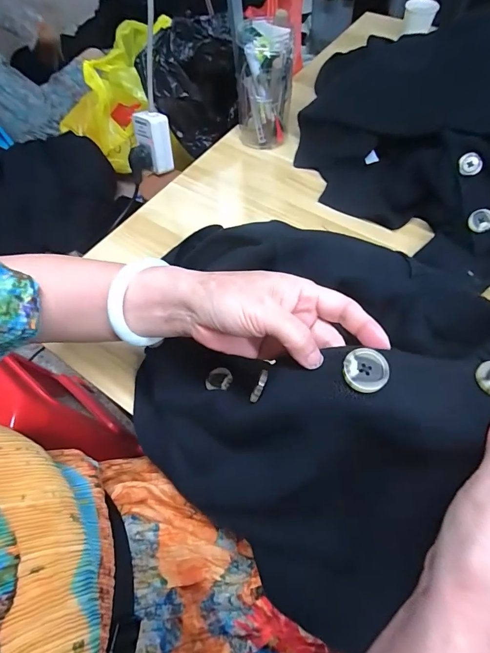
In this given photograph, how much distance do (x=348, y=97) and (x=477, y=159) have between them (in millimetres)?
213

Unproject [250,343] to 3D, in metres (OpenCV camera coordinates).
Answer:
(0.004, 0.012, 0.263)

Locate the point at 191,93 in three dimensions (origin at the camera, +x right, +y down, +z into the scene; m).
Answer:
(-0.085, -0.369, 0.577)

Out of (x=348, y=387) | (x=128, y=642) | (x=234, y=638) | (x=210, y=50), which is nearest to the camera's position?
(x=348, y=387)

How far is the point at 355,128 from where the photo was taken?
539 mm

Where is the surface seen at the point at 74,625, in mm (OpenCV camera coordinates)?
(-96, 170, 207)

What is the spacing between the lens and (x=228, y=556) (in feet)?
1.402

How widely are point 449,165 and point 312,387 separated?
15.36 inches

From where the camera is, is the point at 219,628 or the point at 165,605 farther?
the point at 219,628

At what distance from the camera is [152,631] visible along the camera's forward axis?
326mm

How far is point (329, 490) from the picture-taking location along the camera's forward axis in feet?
0.883

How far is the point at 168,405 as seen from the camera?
0.346 meters

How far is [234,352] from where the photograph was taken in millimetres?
267

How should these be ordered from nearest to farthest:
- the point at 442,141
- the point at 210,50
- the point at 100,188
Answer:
the point at 442,141 → the point at 210,50 → the point at 100,188

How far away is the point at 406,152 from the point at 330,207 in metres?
0.123

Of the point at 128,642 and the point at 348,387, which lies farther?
the point at 128,642

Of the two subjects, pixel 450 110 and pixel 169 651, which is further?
pixel 450 110

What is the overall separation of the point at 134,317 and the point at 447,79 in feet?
1.690

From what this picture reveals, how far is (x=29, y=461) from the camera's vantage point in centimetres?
24.1

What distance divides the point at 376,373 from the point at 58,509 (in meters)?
0.219

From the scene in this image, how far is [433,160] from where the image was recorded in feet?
1.540

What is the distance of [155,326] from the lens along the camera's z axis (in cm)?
27.6

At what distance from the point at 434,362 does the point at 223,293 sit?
143 millimetres
